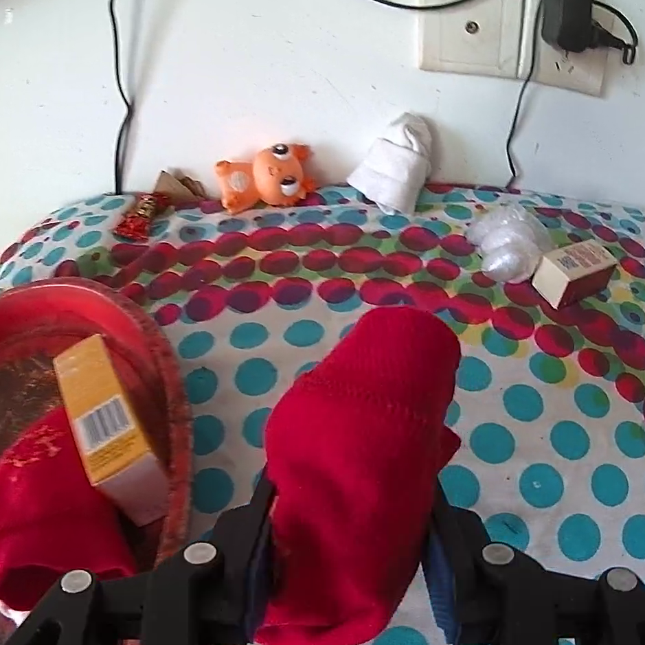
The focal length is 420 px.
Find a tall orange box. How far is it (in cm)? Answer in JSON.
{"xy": [108, 422], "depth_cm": 16.0}
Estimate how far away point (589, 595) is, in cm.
6.2
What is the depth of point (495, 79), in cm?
28.6
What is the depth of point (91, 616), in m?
0.053
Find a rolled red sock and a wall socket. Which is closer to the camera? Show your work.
Rolled red sock: at (362, 457), depth ≈ 8.9 cm
Wall socket: at (492, 27), depth ≈ 24.4 cm
Comparison: 8.9 < 24.4
Closer to the camera: rolled red sock
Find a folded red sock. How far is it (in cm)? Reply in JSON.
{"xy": [39, 525], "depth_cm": 12.6}
